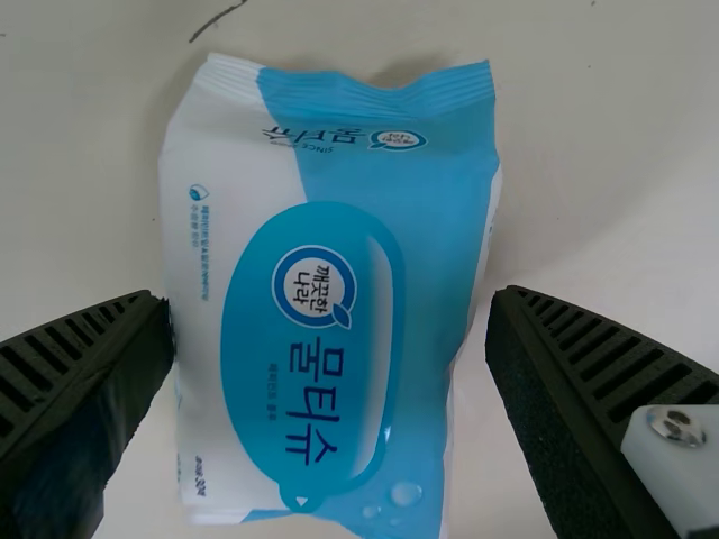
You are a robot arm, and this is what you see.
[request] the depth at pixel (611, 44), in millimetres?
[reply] Pixel (611, 44) sits about 121 mm away.
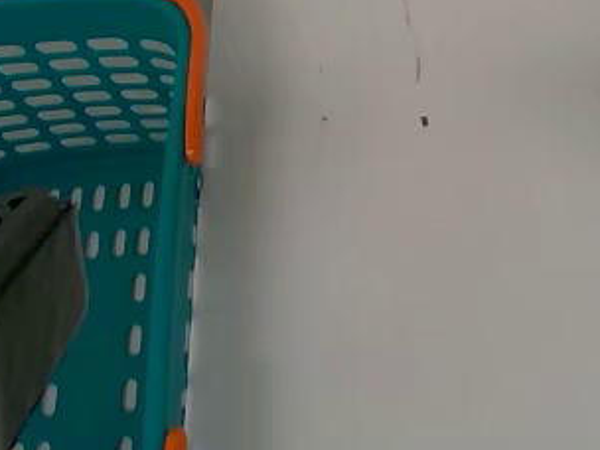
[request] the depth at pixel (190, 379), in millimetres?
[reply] Pixel (190, 379) sits about 415 mm away.
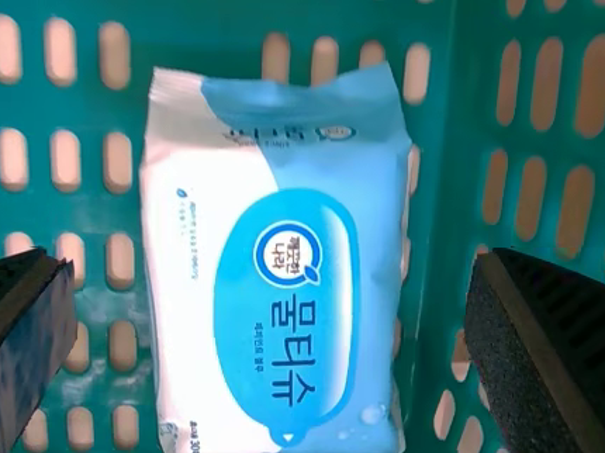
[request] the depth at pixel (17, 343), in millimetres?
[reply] Pixel (17, 343) sits about 92 mm away.
